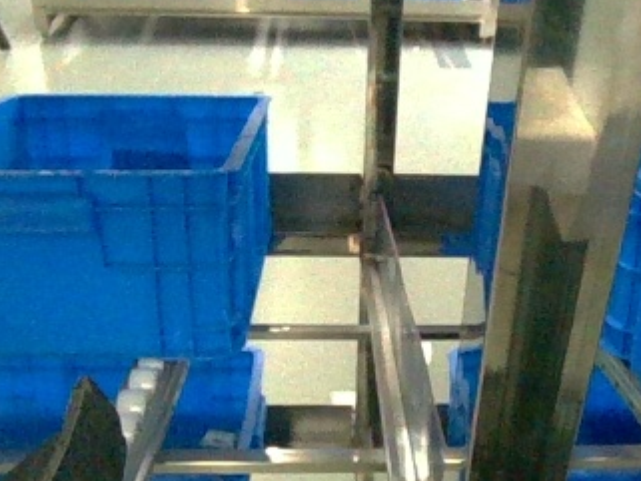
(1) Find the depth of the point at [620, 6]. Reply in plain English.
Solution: Seen from the camera, the point at [620, 6] lies at a depth of 201 millimeters.
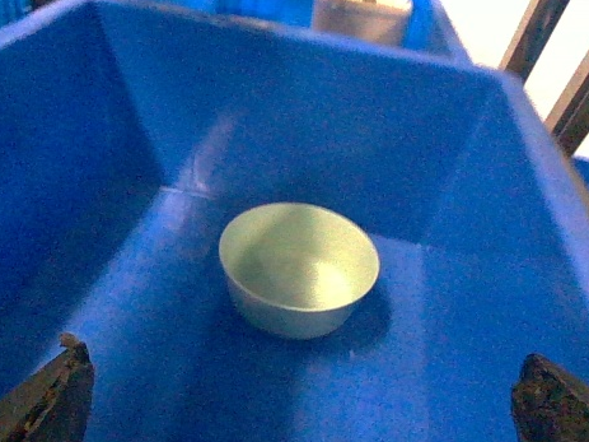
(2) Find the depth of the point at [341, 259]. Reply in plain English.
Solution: Seen from the camera, the point at [341, 259] lies at a depth of 432 millimeters.
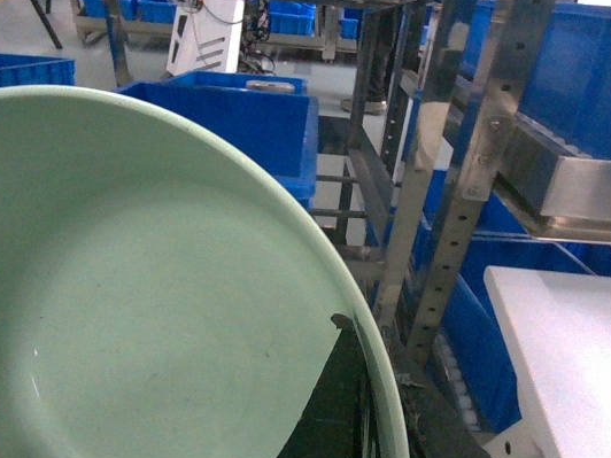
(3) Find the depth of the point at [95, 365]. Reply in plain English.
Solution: Seen from the camera, the point at [95, 365] lies at a depth of 120 millimeters.
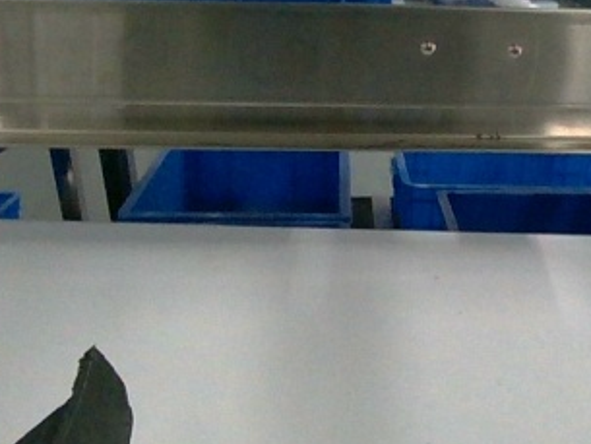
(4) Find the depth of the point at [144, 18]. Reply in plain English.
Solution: Seen from the camera, the point at [144, 18] lies at a depth of 510 millimeters.
